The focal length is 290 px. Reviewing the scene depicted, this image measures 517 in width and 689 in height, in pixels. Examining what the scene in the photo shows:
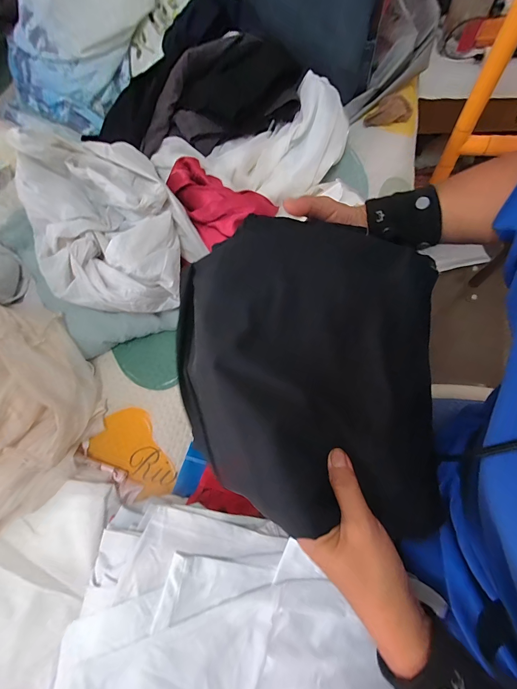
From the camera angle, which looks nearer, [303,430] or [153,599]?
[303,430]

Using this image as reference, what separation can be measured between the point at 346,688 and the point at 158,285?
50.5 centimetres

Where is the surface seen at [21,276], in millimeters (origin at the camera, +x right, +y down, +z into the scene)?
(-415, -116, 520)

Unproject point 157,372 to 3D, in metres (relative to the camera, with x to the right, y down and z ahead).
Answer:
(-0.172, 0.051, 0.497)

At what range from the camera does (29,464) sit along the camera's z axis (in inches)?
15.52

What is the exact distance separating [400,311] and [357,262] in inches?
2.20

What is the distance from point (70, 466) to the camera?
16.67 inches

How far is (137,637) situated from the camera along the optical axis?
0.258 metres

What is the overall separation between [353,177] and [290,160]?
0.415 ft

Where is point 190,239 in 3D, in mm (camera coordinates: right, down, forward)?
(-108, -163, 472)

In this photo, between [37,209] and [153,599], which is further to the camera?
[37,209]

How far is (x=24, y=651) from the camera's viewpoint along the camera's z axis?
1.062ft

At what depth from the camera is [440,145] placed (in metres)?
0.986

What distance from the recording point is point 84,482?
1.341 ft

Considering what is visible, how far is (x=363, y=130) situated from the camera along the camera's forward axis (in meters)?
0.582

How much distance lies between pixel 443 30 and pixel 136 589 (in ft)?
4.226

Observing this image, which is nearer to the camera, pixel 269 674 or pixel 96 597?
pixel 269 674

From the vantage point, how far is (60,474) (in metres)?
0.411

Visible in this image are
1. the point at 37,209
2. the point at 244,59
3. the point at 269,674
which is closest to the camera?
the point at 269,674

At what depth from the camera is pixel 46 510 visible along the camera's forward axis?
39.9 centimetres

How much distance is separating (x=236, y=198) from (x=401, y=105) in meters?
0.396

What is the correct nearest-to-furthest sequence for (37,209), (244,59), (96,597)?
1. (96,597)
2. (37,209)
3. (244,59)

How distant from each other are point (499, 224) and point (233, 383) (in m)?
0.280
